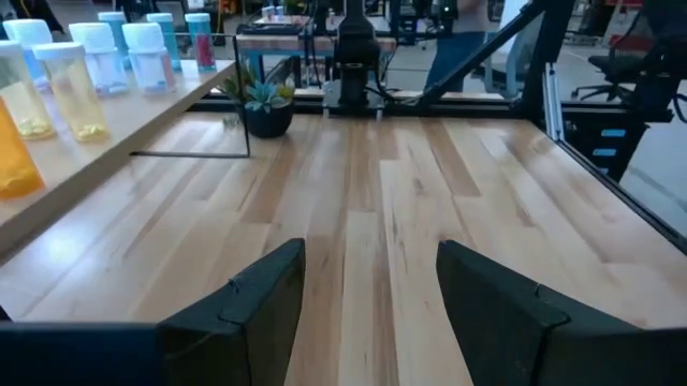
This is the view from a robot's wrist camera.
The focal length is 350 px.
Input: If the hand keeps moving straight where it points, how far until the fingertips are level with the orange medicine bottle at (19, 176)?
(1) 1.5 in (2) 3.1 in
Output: 2
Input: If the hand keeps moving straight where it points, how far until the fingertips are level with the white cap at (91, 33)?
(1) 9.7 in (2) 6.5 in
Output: 1
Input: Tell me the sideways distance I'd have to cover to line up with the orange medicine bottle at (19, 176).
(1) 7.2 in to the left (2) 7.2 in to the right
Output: 1
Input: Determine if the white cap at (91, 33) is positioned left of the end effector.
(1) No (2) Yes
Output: 2
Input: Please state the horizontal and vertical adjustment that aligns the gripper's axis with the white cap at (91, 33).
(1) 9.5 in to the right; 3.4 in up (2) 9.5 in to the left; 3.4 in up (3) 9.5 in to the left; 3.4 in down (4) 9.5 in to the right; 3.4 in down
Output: 2
